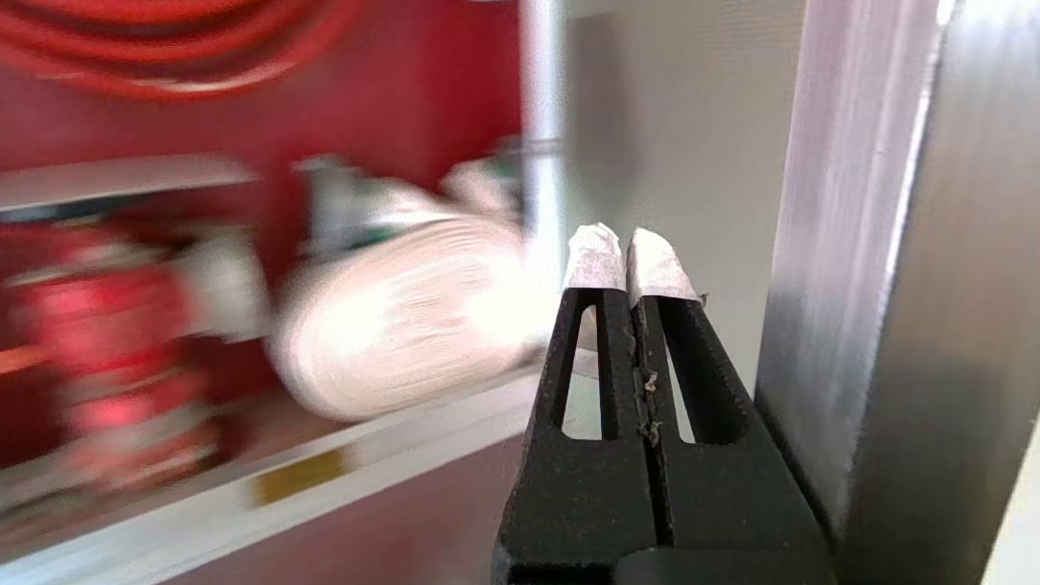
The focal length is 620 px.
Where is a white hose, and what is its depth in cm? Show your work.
Pixel: (403, 322)
Endpoints: (378, 244), (429, 397)
Span in the image = sqrt((429 - 378)**2 + (397 - 244)**2) = 161 px
True span ~ 18.1 cm
Depth = focal length * true span / span in the image = 620 * 18.1 / 161 = 69.7 cm
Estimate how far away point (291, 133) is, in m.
0.655
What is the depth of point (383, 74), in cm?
69.1
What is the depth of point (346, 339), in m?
0.626
